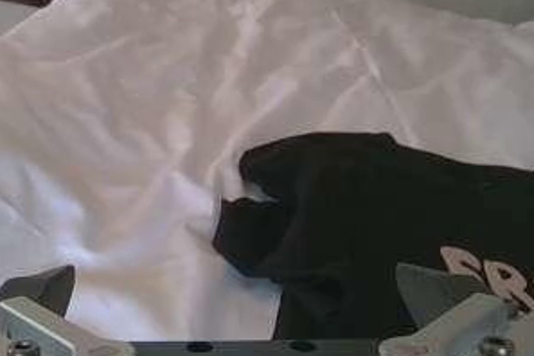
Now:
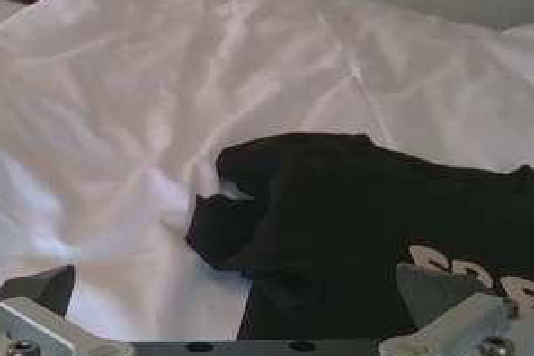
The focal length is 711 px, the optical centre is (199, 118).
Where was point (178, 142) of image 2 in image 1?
[200, 145]
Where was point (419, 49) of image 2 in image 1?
[435, 45]
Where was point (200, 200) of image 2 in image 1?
[225, 203]
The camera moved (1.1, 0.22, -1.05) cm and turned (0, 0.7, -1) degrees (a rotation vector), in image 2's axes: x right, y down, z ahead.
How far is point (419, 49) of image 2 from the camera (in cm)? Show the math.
Match in image 1: (435, 45)
Lens distortion: small
With the camera's turn undone = (435, 45) rotated by (0, -0.7, 1) degrees = (427, 49)
Parallax in x = 427 - 419 = 8 px, too small to triangulate
Depth by eye ≈ 124.5 cm
